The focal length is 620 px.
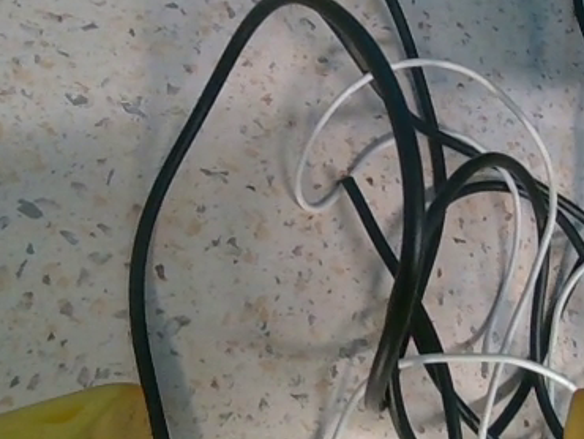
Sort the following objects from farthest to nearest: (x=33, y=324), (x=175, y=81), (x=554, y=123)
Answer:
(x=554, y=123), (x=175, y=81), (x=33, y=324)

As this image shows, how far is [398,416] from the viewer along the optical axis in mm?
148

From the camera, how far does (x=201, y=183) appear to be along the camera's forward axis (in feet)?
0.478

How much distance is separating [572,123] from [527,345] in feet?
0.254

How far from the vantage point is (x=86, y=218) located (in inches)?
5.30

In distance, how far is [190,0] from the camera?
153 millimetres

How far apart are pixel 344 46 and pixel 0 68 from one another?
0.276ft

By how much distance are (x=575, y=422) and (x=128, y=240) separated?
0.095 metres

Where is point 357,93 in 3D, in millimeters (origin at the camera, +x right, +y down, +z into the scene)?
(18, -35, 167)

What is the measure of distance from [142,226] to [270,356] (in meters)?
0.041

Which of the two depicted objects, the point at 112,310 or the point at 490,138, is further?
the point at 490,138

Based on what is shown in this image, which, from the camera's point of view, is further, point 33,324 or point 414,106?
point 414,106

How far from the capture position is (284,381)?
0.475 ft

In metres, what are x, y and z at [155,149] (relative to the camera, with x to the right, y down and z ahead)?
(-0.031, -0.016, 0.143)

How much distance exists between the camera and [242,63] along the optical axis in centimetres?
15.5

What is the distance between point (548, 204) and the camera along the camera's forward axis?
179 millimetres

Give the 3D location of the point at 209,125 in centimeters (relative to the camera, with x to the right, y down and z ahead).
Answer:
(-2.0, -2.3, 14.9)

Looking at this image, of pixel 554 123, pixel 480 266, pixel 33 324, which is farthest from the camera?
pixel 554 123

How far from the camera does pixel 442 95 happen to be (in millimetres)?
179

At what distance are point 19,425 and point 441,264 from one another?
11.5 cm

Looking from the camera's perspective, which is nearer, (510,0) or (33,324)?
(33,324)

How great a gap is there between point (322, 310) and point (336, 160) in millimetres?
39

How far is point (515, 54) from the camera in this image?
194mm
